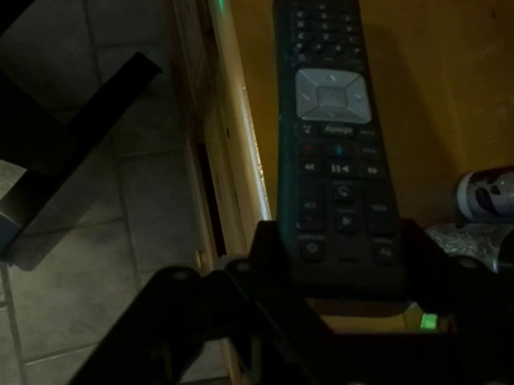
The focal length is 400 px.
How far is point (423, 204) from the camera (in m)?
0.298
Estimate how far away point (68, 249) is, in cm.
100.4
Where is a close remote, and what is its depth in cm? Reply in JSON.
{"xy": [337, 199], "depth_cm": 15.5}
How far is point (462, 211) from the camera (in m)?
0.303
